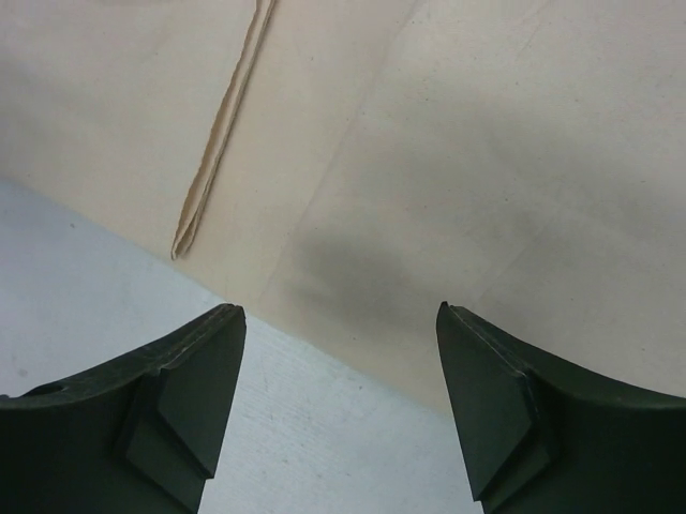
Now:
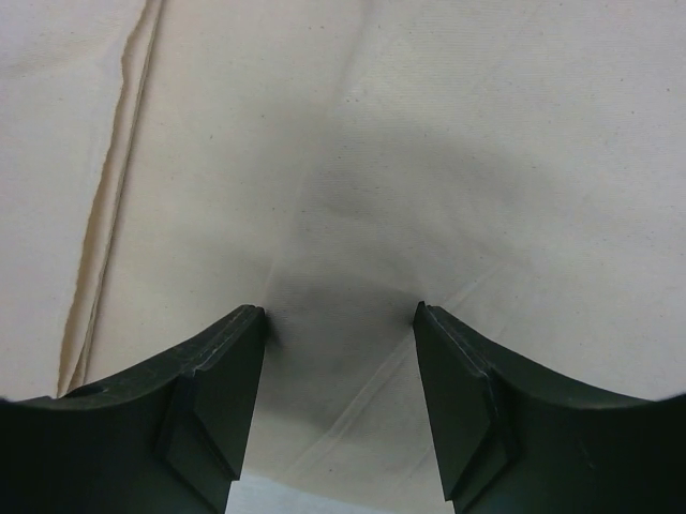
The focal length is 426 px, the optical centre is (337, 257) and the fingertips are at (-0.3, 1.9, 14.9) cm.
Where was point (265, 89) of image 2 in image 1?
[358, 20]
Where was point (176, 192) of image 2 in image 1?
[279, 100]
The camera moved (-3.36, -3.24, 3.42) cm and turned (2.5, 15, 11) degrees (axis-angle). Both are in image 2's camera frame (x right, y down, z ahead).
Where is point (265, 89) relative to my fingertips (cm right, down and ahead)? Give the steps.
In image 1: (358, 20)
Lens distortion: small
Without the rotation = (358, 20) rotated by (-2.5, -15, -11) degrees = (201, 47)
Shift in x = 201 - 265 = -64 px
Pixels from centre = 201 - 337 = -136 px
Depth = (focal length * move right - pixels from centre * move ahead) / shift = (426 * (-3.36) - (-136) * 3.42) / (-64) = (-1431.36 - (-465.12)) / (-64) = -966.24 / (-64) = 15.1 cm
Right of the camera = (x - centre x) * depth / focal length = (265 - 337) * 15.1 / 426 = -2.6 cm
Down from the camera = (y - centre y) * depth / focal length = (89 - 257) * 15.1 / 426 = -6.0 cm
From the fingertips = (right, down, depth) - fingertips = (-2.6, -6.0, 15.1) - (-0.3, 1.9, 14.9) = (-2.3, -7.9, 0.2) cm
Between the fingers? no
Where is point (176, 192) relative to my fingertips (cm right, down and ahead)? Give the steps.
In image 1: (279, 100)
Lens distortion: small
Without the rotation = (279, 100) rotated by (-2.5, -15, -11) degrees = (131, 135)
Shift in y = 135 - 192 = -57 px
Pixels from centre = 135 - 257 = -122 px
Depth = (focal length * move down - pixels from centre * move ahead) / shift = (426 * (-3.24) - (-122) * 3.42) / (-57) = (-1380.24 - (-417.24)) / (-57) = -963 / (-57) = 16.9 cm
Right of the camera = (x - centre x) * depth / focal length = (176 - 337) * 16.9 / 426 = -6.4 cm
Down from the camera = (y - centre y) * depth / focal length = (192 - 257) * 16.9 / 426 = -2.6 cm
From the fingertips = (right, down, depth) - fingertips = (-6.4, -2.6, 16.9) - (-0.3, 1.9, 14.9) = (-6.1, -4.5, 2.0) cm
Between the fingers? no
